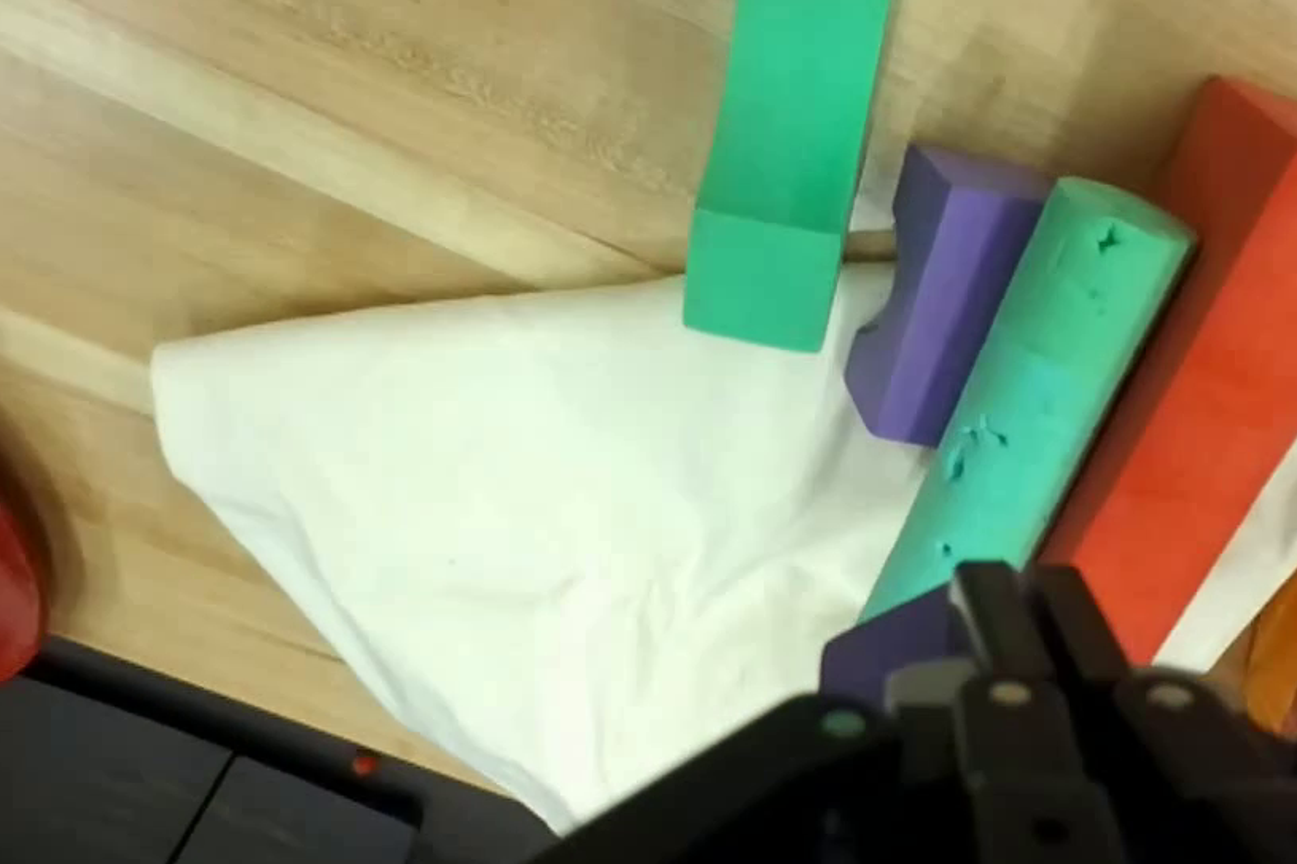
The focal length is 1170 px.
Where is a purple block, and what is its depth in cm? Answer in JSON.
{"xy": [966, 202], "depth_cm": 30.0}
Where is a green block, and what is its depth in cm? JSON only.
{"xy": [775, 199], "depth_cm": 28.3}
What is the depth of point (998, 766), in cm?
11.1
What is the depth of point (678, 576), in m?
0.417
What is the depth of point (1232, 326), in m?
0.269
